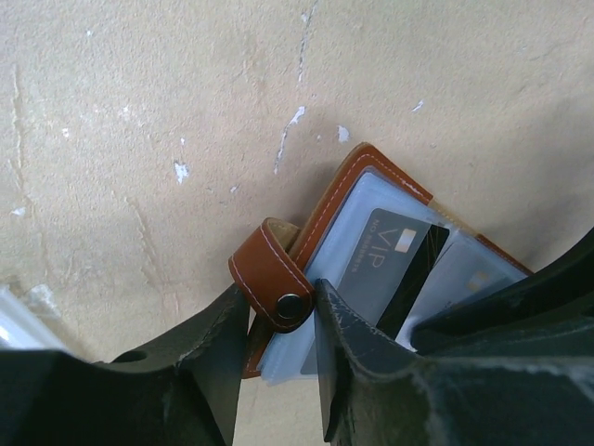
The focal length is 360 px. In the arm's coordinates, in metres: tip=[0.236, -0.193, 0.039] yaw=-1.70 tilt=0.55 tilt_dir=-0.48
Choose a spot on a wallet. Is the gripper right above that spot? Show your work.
Wallet: at (266, 267)
Spot straight below the gripper: (281, 286)
Offset right in the picture ≈ -0.008 m
Offset up in the picture ≈ 0.017 m
Picture right, in the arm's axes = (cos(yaw), sin(yaw)) = (cos(-1.70), sin(-1.70)) = (-0.129, -0.992)
Picture up, in the arm's axes = (-sin(yaw), cos(yaw)) = (0.992, -0.129)
Move = offset right · picture right + offset up · picture up = -0.008 · (-0.129, -0.992) + 0.017 · (0.992, -0.129) = (0.018, 0.006) m
New position = tip + move = (0.236, -0.193) + (0.018, 0.006) = (0.254, -0.187) m
Length of the move = √(0.018² + 0.006²) = 0.019 m
Lined up (within 0.02 m)? 0.019 < 0.02, so yes
